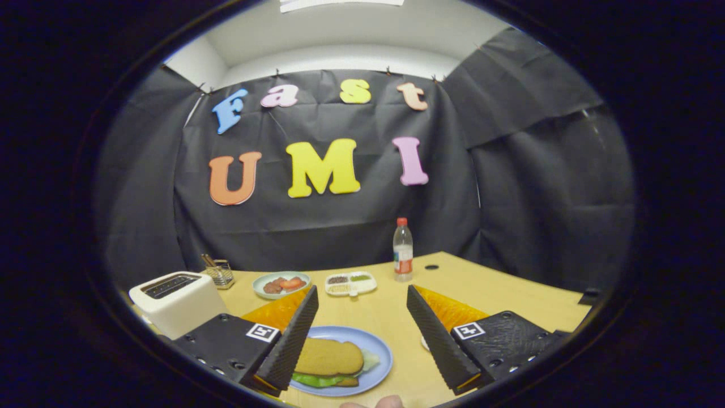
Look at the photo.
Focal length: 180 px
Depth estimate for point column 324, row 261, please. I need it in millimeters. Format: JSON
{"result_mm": 840}

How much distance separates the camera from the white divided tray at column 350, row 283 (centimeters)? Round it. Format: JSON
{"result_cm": 53}

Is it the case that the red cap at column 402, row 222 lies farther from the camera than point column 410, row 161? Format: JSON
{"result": false}

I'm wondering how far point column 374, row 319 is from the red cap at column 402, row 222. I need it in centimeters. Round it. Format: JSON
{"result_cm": 33}

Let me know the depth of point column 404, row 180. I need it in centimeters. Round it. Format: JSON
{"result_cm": 95}

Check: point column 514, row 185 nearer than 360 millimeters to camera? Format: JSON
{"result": false}

